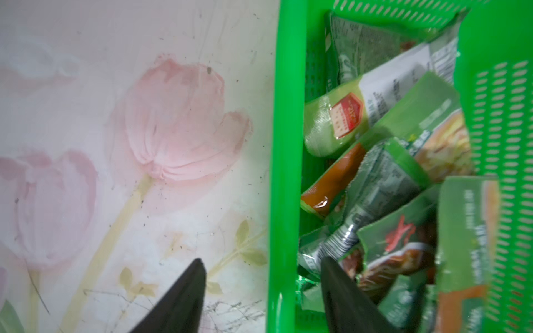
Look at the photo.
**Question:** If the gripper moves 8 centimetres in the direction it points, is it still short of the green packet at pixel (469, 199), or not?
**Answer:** no

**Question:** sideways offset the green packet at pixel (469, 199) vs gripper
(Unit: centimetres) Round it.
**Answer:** Roughly 13 centimetres to the right.

